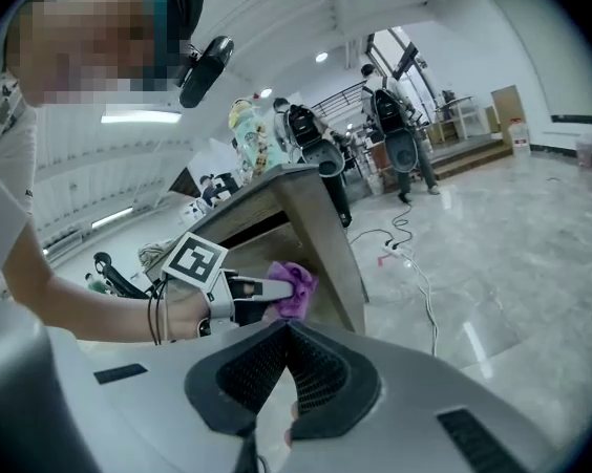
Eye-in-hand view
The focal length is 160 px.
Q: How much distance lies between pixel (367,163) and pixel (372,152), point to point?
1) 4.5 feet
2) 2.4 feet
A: 2
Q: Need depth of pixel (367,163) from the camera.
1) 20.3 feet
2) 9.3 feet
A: 2
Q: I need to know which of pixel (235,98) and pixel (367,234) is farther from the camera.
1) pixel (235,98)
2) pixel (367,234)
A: 1
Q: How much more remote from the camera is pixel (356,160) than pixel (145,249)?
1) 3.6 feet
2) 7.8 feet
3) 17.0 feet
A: 2
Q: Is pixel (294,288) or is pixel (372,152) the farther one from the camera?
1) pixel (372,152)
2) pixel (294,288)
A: 1
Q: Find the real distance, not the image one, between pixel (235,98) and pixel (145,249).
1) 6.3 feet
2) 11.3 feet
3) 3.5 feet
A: 2
